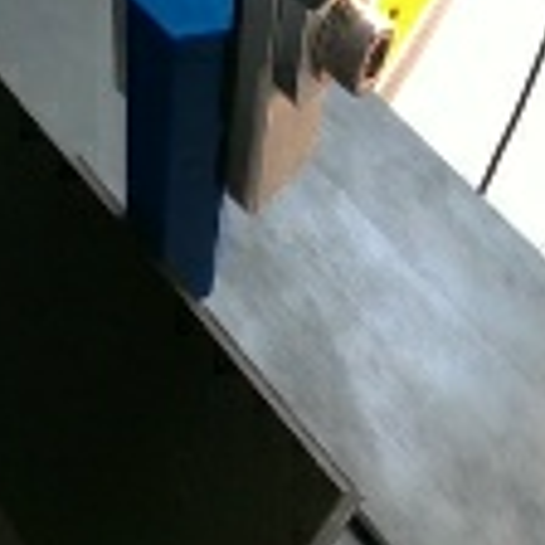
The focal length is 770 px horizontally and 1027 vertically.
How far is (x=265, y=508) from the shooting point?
13.4cm

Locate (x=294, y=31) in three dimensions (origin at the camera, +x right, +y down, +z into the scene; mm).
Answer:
(3, -25, 107)

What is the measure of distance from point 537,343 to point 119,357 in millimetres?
344

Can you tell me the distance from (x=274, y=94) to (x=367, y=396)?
0.285 meters

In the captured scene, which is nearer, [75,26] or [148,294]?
[148,294]

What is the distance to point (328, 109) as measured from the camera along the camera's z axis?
0.489 m

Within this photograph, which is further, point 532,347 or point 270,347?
point 532,347

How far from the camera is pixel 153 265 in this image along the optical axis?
143mm

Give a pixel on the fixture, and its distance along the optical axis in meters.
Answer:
[65,420], 0.144 meters

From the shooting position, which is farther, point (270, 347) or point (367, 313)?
point (367, 313)

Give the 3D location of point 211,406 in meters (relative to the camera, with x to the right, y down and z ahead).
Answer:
(-0.011, 0.018, 0.137)

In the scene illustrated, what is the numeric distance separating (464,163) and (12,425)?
463 mm

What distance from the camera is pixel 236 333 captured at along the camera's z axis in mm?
388

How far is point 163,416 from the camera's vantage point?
140mm

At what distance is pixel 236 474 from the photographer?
13.5 centimetres

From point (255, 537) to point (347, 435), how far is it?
0.248m

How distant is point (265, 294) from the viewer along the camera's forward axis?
0.404 metres

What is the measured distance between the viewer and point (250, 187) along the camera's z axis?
130 millimetres
